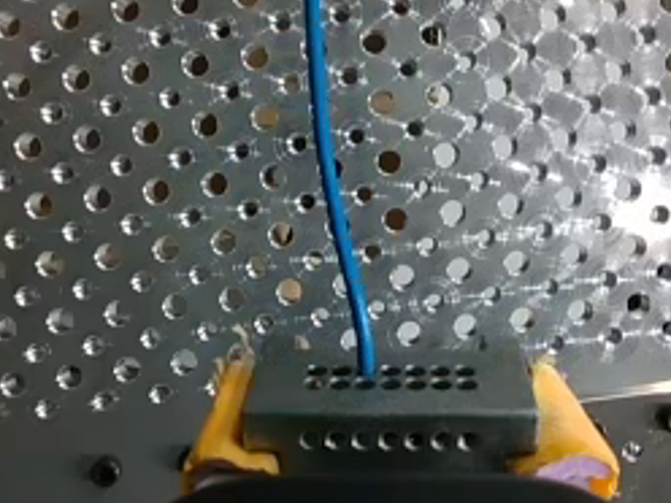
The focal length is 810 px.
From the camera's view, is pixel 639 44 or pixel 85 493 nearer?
pixel 639 44

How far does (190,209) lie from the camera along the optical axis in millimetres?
284

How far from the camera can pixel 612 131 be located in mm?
275

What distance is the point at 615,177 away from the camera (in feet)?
0.905

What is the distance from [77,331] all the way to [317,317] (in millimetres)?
84

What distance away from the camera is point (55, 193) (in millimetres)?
284

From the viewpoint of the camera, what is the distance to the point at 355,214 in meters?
0.281

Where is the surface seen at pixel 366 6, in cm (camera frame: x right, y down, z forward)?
(1.0, -8.1, 27.4)

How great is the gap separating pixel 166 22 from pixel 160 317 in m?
0.100

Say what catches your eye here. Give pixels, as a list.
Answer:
- blue cable [331,177]
- connector [390,401]

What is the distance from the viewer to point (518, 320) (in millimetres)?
285

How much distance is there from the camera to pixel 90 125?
28.2 centimetres

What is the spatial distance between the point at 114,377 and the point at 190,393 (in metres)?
0.027

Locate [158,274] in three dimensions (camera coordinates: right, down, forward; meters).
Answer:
(-0.061, 0.008, 0.285)

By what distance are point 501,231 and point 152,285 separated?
0.122m

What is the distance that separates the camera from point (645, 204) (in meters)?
0.276
